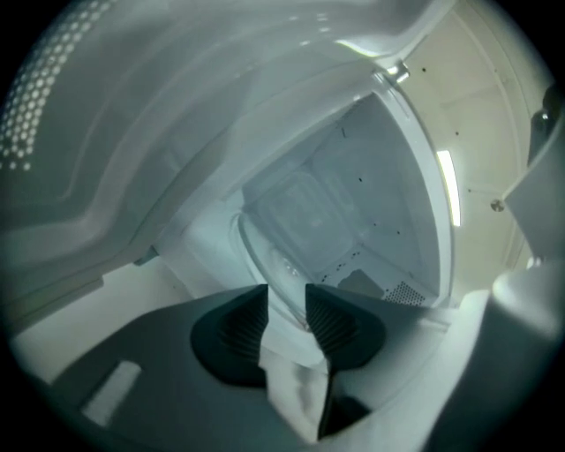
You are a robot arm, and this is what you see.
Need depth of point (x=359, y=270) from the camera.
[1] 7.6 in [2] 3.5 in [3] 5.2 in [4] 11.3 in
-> [4]
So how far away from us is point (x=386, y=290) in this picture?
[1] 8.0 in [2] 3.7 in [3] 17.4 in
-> [1]
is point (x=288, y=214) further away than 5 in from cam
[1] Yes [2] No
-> [1]
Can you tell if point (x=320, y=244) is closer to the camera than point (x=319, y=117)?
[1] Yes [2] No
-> [2]
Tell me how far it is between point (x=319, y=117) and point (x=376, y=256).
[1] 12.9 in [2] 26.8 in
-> [1]
